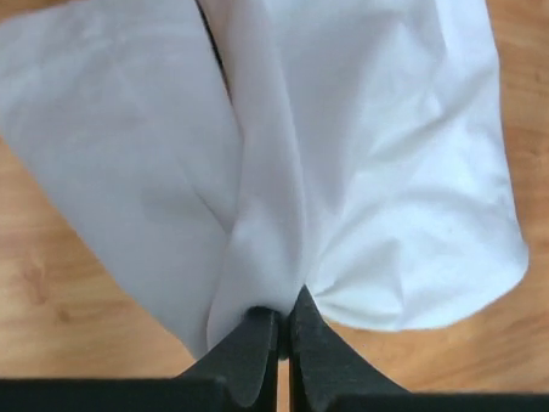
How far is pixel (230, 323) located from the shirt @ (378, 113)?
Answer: About 29.6 cm.
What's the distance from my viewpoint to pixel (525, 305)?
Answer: Close to 54.4 cm.
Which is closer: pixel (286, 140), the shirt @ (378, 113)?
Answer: I'd say pixel (286, 140).
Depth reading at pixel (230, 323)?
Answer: Its depth is about 12.0 cm.
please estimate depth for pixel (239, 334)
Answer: 9.7 cm.
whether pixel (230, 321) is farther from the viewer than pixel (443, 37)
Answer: no
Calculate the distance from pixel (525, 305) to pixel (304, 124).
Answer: About 37.5 cm, straight-line.
